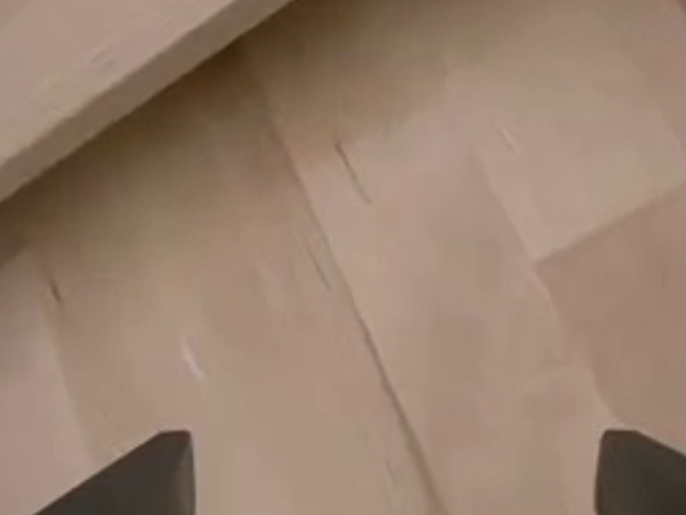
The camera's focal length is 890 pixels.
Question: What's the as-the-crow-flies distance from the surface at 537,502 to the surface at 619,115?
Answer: It comes to 10.1 centimetres.

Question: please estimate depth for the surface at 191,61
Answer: 23.8 centimetres from the camera.

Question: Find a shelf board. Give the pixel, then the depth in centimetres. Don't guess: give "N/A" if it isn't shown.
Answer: 6,1, 25.9 centimetres

